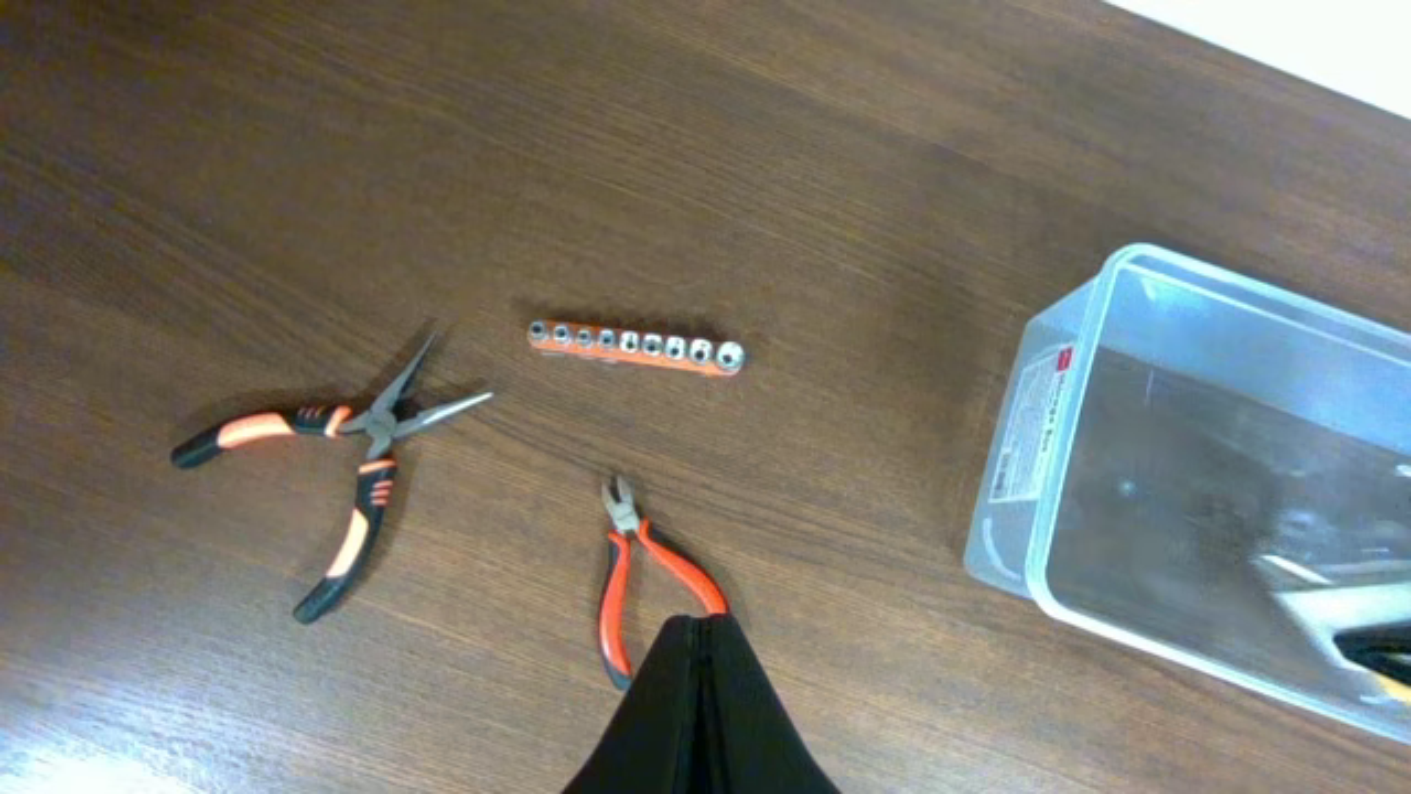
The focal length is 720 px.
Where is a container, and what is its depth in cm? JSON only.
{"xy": [1193, 508], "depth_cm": 42.8}
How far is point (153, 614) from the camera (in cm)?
37.0
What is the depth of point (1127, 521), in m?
0.423
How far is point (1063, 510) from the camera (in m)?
0.420
